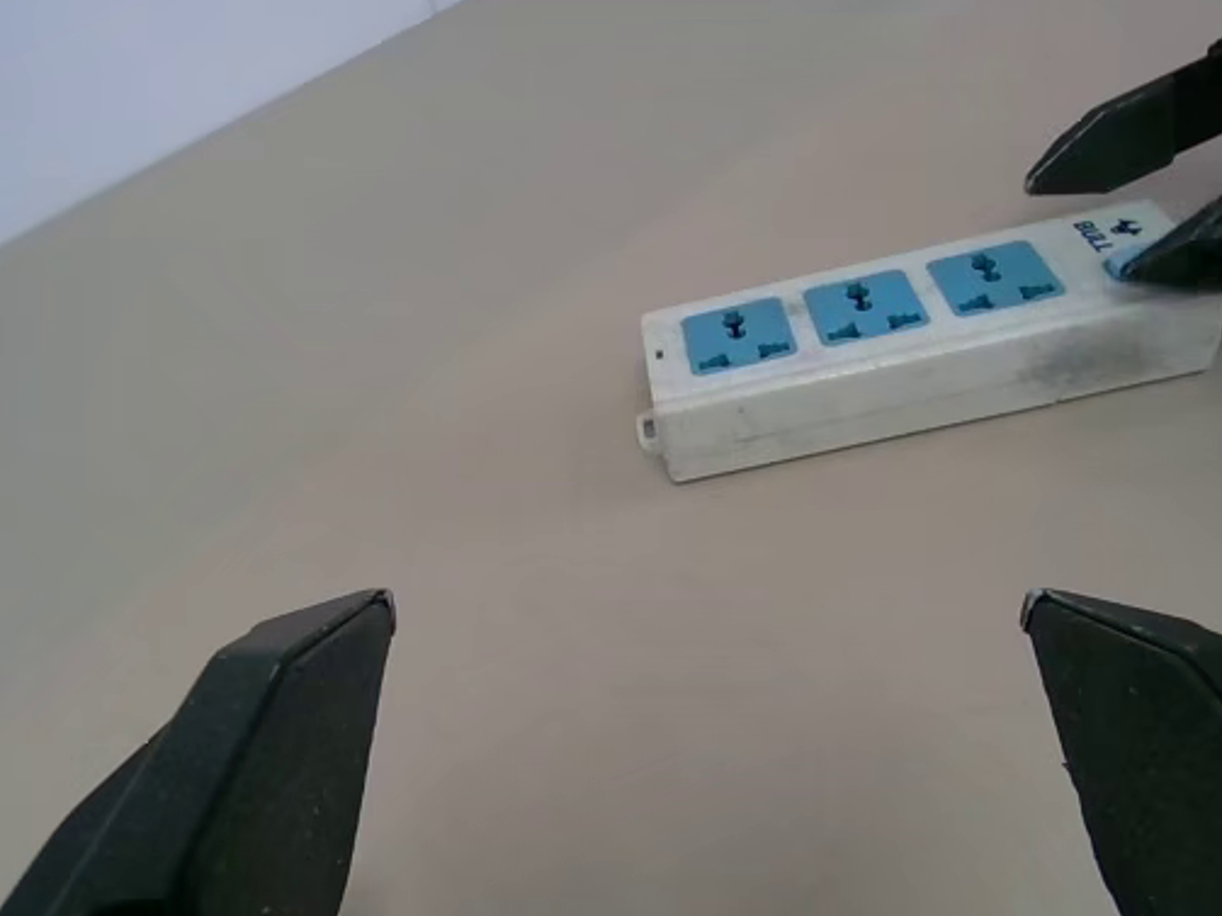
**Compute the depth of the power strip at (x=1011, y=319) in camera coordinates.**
28.0 cm

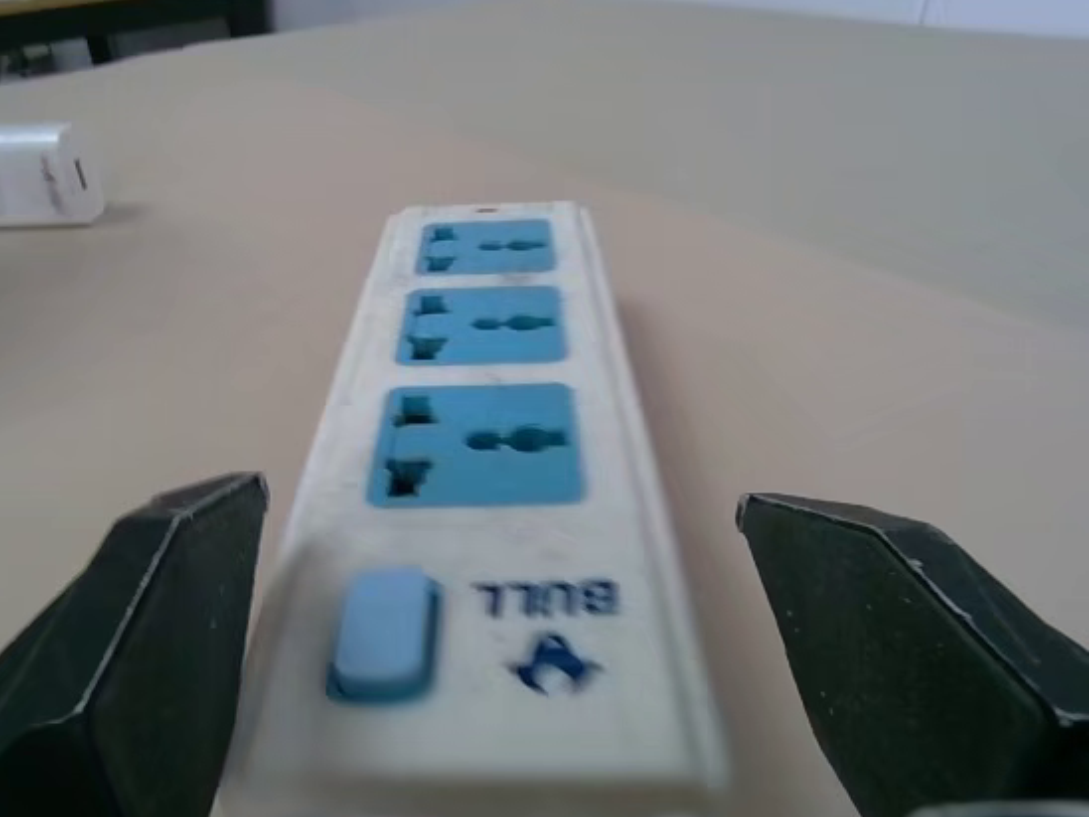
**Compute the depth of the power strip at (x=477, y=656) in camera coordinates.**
9.5 cm

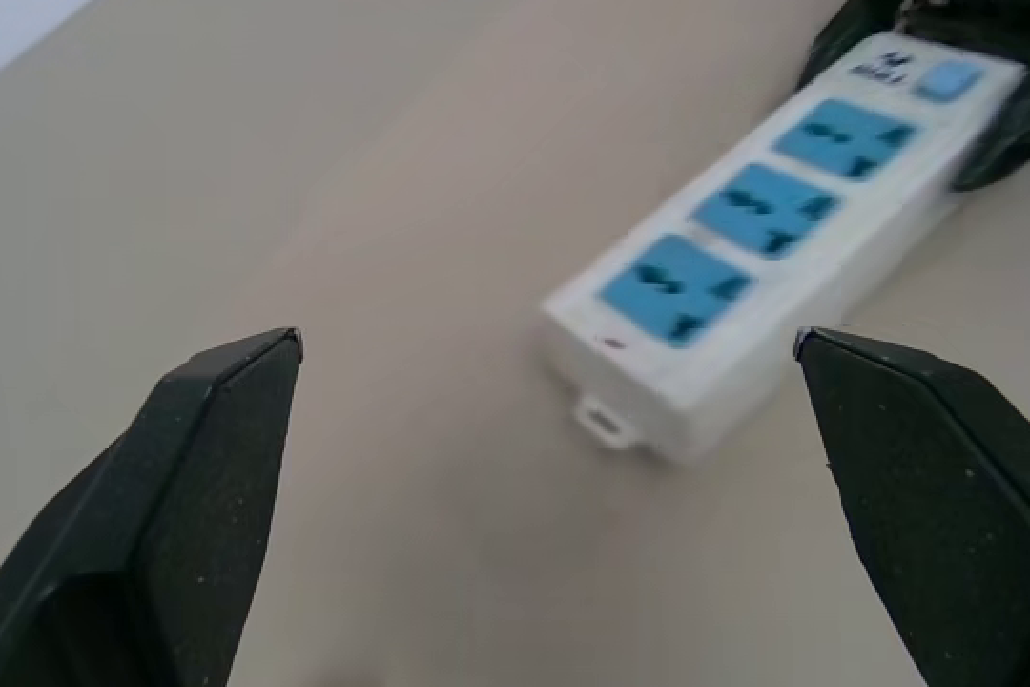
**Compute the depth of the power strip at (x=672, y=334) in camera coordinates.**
21.8 cm

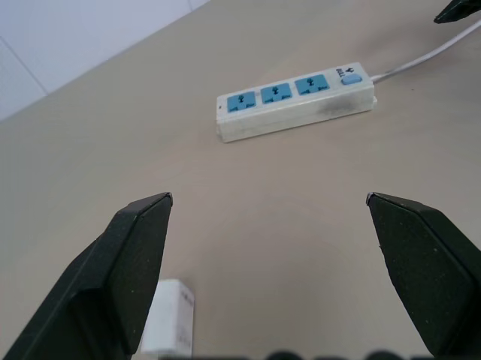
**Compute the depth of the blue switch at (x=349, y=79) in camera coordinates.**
31.5 cm

